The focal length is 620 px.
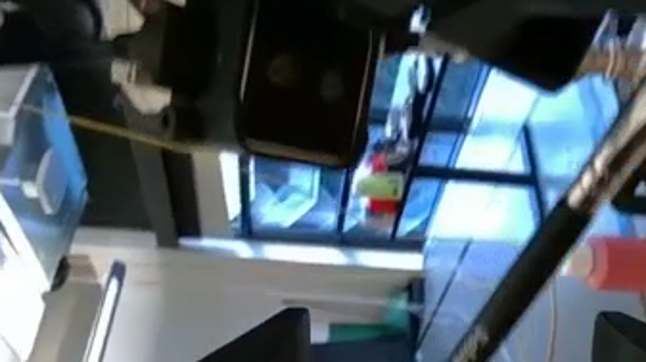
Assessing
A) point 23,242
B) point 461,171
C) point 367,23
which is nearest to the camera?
point 367,23

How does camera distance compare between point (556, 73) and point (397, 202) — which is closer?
point (556, 73)

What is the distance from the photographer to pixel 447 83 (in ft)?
13.814

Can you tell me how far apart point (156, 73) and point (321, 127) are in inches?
1.73

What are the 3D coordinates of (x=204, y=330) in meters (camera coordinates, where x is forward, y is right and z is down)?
(4.589, -0.855, 1.097)

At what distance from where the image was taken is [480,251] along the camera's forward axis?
154.45 inches

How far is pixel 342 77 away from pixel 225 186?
4.725m

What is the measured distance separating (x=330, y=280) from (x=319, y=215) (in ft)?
1.777

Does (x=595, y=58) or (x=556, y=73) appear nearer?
(x=556, y=73)

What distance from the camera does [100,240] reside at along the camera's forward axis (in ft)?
15.756

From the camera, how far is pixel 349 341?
4.744 meters

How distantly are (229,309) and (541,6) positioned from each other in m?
4.750

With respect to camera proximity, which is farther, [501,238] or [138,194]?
[138,194]

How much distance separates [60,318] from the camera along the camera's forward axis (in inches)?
162.04

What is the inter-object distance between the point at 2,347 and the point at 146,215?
1.513 meters

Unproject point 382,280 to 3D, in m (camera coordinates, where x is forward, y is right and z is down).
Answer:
(5.024, 0.496, 0.817)

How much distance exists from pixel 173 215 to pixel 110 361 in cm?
116.1

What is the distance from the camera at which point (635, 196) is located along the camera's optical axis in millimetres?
676

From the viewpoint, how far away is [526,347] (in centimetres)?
305.1

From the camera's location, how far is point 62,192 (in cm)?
382.5

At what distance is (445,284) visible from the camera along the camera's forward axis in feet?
15.261

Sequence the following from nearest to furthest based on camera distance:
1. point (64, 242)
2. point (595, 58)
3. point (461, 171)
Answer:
point (595, 58)
point (461, 171)
point (64, 242)

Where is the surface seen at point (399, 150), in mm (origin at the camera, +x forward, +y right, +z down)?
(2639, 332, -128)
